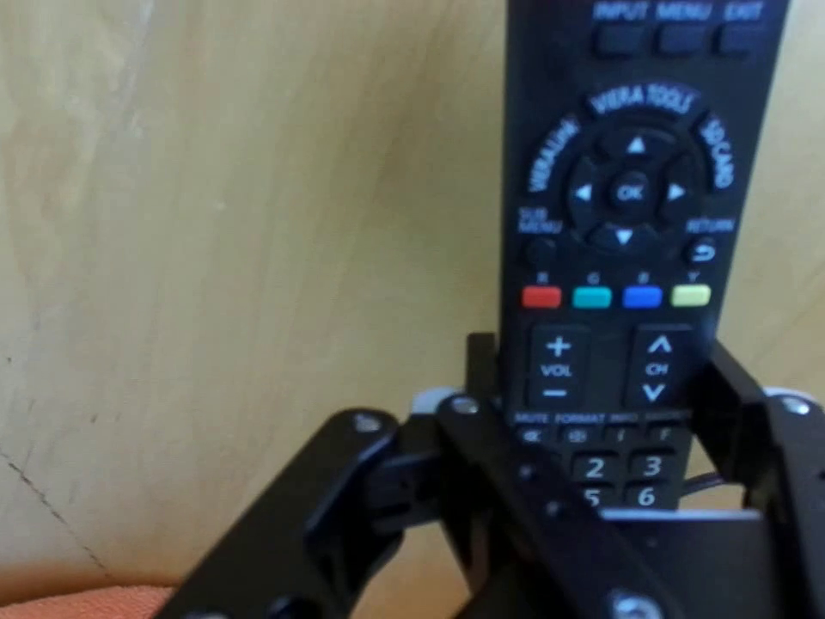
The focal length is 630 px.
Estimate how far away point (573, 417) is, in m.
0.149
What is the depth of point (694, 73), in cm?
11.4
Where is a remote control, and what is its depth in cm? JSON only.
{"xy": [641, 76], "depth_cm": 11.4}
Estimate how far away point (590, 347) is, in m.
0.140
